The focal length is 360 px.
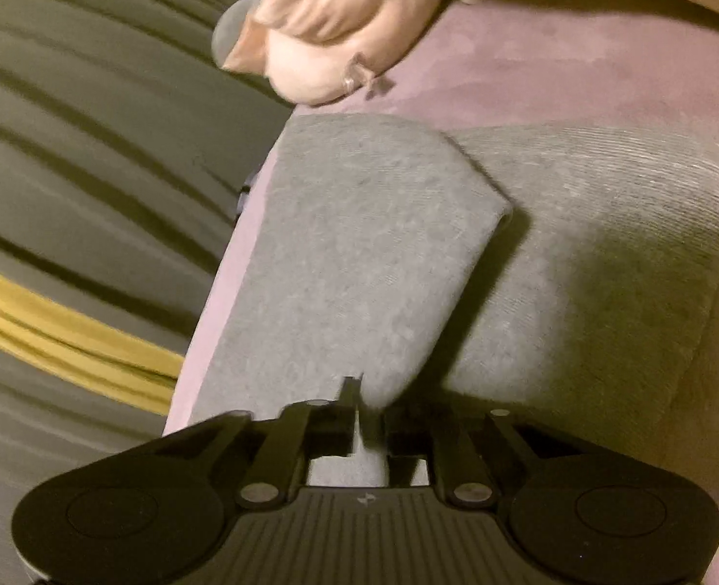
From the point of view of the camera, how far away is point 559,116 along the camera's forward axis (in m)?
0.114

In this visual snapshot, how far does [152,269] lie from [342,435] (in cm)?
111.4

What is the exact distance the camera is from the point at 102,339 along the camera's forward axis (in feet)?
3.035

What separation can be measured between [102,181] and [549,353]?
1171 millimetres

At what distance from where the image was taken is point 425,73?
194mm

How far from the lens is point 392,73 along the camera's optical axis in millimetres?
225

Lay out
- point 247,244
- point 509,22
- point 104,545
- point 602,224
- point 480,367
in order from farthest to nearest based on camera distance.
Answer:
point 247,244 > point 509,22 > point 480,367 > point 602,224 > point 104,545

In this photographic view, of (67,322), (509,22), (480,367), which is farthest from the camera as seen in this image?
(67,322)

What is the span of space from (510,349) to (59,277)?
3.955ft

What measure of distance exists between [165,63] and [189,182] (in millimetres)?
408

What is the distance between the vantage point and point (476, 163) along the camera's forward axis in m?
0.133

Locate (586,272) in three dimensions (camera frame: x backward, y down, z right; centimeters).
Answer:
(-9.4, -0.6, 6.8)

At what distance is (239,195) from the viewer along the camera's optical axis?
43.01 inches

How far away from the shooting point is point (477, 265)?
0.380ft

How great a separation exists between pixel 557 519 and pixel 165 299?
118.2 centimetres

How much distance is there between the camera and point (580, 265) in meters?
0.096

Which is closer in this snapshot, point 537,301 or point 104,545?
point 104,545

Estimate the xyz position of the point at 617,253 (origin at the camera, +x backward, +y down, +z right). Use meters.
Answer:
(-0.087, -0.012, 0.076)

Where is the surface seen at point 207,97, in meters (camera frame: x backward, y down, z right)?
(-0.945, -0.607, -0.475)

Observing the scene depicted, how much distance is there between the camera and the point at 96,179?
83.8 cm

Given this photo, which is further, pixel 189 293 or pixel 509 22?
pixel 189 293

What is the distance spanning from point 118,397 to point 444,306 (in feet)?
4.039

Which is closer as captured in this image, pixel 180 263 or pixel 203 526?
pixel 203 526
